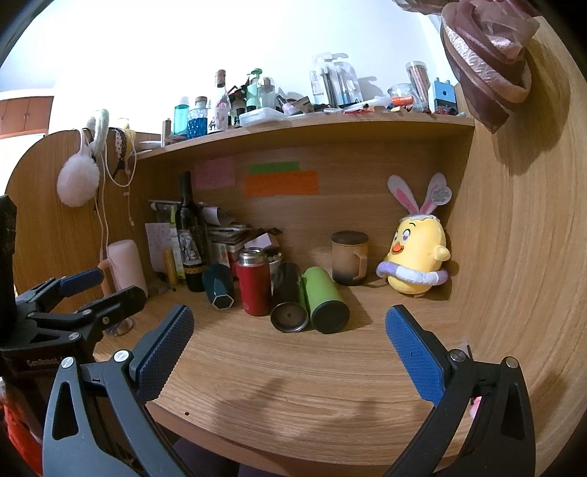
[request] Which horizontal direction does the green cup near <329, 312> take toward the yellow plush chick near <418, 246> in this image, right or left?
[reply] right
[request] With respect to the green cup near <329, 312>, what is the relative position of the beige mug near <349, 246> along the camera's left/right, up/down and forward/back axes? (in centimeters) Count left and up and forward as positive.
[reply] -7.1, 10.7, 14.6
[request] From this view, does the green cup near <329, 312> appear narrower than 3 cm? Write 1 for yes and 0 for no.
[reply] 0
